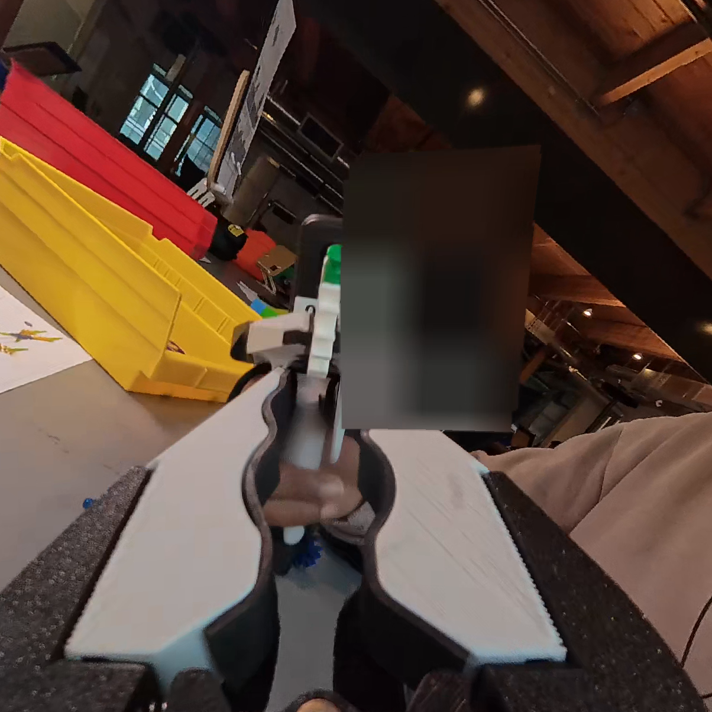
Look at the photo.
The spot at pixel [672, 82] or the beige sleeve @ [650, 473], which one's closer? beige sleeve @ [650, 473]
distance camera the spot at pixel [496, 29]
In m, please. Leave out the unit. 3.85
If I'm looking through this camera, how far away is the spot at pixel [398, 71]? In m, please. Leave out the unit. 3.98
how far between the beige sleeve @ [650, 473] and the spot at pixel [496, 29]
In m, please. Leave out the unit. 4.24
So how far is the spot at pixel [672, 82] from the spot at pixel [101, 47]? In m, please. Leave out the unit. 5.08
